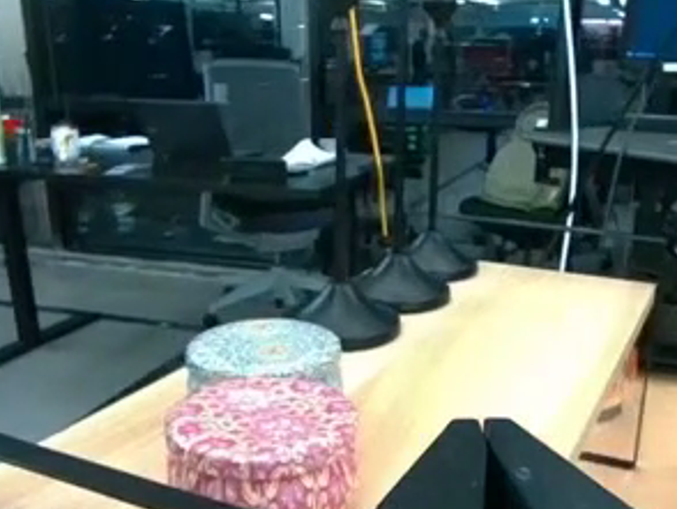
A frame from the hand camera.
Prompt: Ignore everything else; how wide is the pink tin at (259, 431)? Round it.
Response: 6 cm

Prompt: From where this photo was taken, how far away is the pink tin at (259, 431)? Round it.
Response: 23 cm

